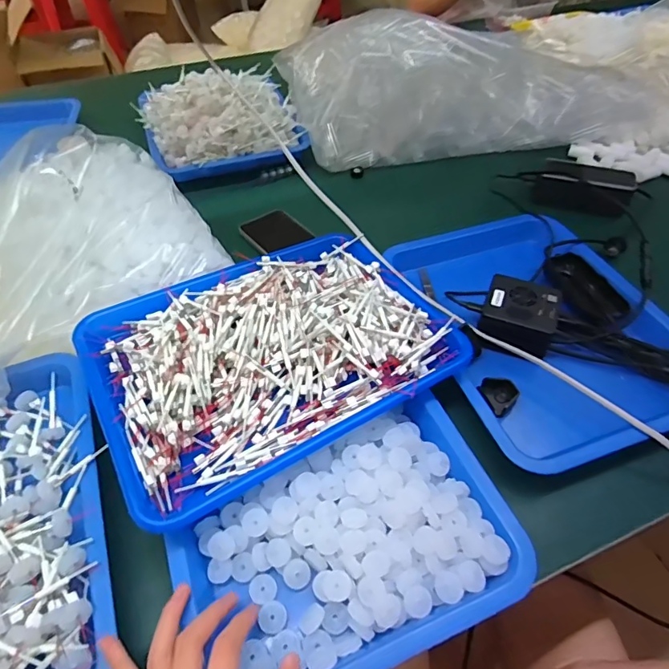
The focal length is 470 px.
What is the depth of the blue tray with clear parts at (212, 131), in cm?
80.7
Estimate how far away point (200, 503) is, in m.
0.441
